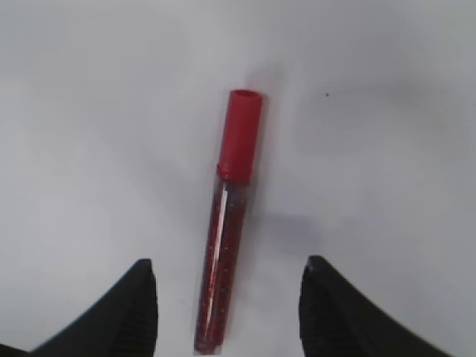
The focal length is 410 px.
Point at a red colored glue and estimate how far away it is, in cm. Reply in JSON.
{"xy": [236, 159], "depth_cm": 15.2}
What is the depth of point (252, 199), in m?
0.171
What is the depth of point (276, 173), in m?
0.164
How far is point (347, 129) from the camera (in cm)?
15.2
